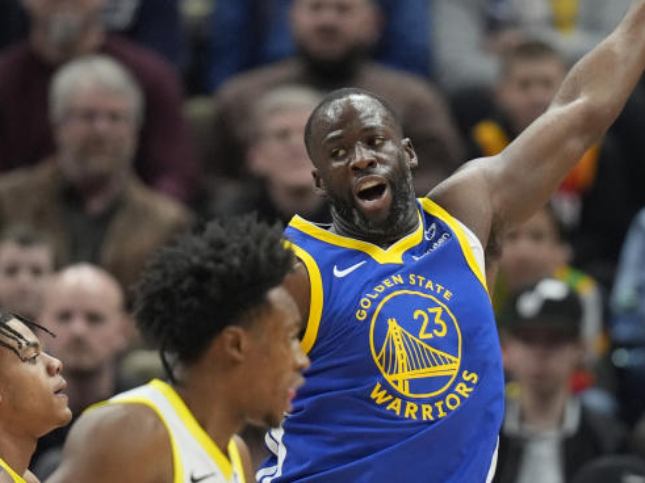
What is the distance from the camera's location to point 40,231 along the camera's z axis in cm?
1970

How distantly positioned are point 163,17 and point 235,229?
1269 cm

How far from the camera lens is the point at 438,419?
1153cm

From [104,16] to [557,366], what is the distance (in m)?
5.51

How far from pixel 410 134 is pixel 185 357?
10.7 m

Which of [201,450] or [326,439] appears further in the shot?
[326,439]

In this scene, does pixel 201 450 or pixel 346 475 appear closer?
pixel 201 450

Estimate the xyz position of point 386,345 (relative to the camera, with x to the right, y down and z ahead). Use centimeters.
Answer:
(19, 31, 1154)

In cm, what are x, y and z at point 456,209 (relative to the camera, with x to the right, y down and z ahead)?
(42, -10, 1240)

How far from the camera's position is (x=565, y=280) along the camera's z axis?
19.7 metres

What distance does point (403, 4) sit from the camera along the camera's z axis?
23.0 m

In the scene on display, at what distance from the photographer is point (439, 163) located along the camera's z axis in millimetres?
20398

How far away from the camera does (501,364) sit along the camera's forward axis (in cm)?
1182

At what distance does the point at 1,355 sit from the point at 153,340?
0.97 meters

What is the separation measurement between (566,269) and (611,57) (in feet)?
23.1

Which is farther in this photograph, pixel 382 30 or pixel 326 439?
pixel 382 30

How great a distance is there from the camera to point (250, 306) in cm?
987

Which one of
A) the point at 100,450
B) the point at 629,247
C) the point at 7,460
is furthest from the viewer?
the point at 629,247

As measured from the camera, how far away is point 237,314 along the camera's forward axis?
985 cm

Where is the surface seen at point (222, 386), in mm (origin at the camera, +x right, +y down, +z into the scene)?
(-249, 362, 9834)

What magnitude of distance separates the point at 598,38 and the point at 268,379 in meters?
13.1

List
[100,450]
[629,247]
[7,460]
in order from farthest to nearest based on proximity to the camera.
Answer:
[629,247]
[7,460]
[100,450]

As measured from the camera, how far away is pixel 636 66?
1302cm
